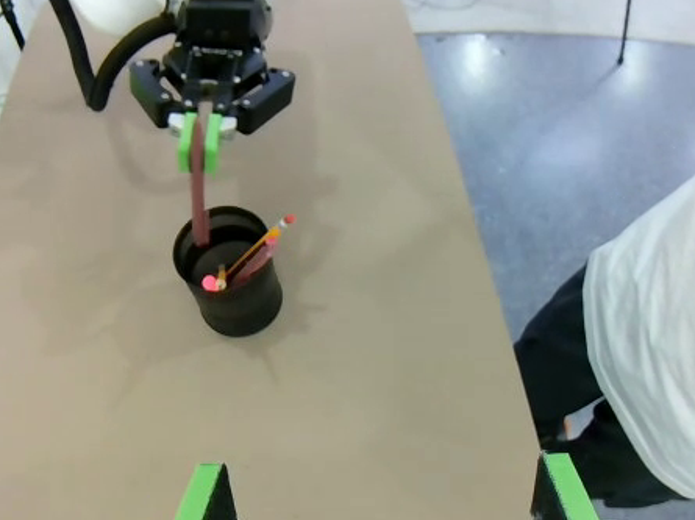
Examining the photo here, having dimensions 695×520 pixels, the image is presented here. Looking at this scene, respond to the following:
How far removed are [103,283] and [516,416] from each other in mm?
433

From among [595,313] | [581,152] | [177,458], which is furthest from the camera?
[581,152]

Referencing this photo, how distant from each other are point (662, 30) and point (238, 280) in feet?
8.880

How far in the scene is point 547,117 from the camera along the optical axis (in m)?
1.958

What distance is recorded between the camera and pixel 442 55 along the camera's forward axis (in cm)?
210.9

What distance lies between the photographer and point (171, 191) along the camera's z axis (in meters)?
0.617

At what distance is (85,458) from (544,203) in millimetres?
1611

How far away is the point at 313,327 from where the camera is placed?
53.4 centimetres

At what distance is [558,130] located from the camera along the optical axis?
1931mm

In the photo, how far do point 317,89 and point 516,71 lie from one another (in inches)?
64.48

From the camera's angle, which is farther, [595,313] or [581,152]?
[581,152]

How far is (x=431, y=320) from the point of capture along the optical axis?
1.760 feet

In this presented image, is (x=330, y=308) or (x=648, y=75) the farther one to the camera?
(x=648, y=75)

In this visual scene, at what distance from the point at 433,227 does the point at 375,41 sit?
0.314 meters

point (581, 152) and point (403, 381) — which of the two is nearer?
point (403, 381)

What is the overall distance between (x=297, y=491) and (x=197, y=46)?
1.241 ft

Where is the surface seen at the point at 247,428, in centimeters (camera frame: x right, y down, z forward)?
(-9.0, 14.9, 48.4)

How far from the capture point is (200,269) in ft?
1.631

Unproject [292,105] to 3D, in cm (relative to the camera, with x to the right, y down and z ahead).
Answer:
(-6.8, -19.1, 68.1)

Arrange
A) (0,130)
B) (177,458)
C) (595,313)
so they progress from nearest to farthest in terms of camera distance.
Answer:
(177,458)
(595,313)
(0,130)

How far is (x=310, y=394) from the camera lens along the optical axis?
500 mm

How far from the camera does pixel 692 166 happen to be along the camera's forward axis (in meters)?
1.872

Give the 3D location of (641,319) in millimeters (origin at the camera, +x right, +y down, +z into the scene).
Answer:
(301, 57, 526)
